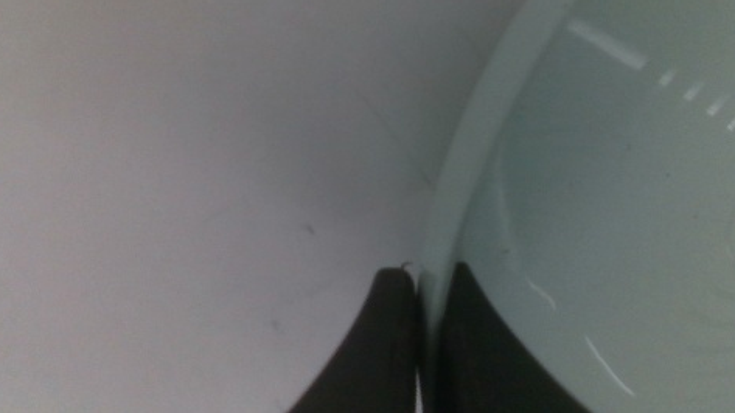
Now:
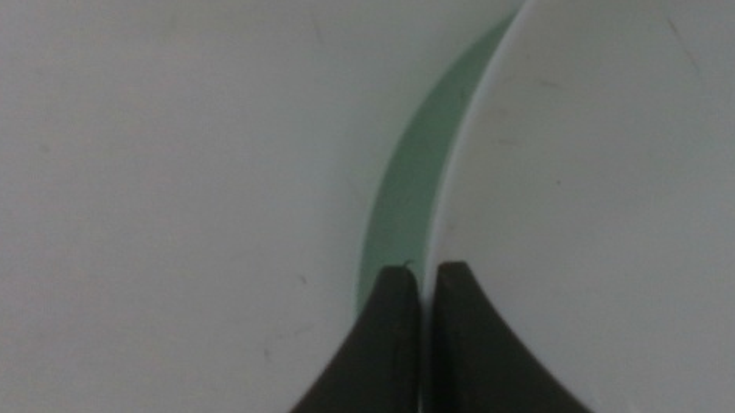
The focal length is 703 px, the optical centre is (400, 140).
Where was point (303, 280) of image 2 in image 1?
[336, 231]
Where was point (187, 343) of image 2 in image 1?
[190, 335]
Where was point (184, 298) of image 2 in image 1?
[175, 280]
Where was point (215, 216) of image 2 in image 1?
[199, 165]
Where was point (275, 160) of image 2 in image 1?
[274, 72]
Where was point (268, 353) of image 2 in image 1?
[300, 328]
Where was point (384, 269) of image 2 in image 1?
on the gripper
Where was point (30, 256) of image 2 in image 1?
out of view
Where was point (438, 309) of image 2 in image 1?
on the gripper
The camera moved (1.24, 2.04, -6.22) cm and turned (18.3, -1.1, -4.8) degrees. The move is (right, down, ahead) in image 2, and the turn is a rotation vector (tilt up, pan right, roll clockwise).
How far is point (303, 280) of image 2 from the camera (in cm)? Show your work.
In image 1: (336, 231)
Lens distortion: small
Corrected for the turn = (336, 231) rotated by (-18.3, 1.1, 4.8) degrees = (326, 471)
Disparity in y = 471 − 280 = 191 px
Pixels from centre = 471 − 140 = 331 px
Depth = (focal length × move down − pixels from centre × move ahead) / disparity = (703 × 2.04 − 331 × (-6.22)) / 191 = (1434.12 − (-2058.82)) / 191 = 3492.94 / 191 = 18.3 cm
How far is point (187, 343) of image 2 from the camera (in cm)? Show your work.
In image 1: (190, 335)
Lens distortion: small
Corrected for the turn = (190, 335) rotated by (-18.3, 1.1, 4.8) degrees = (146, 586)
Disparity in y = 586 − 343 = 243 px
Pixels from centre = 586 − 140 = 446 px
Depth = (focal length × move down − pixels from centre × move ahead) / disparity = (703 × 2.04 − 446 × (-6.22)) / 243 = (1434.12 − (-2774.12)) / 243 = 4208.24 / 243 = 17.3 cm
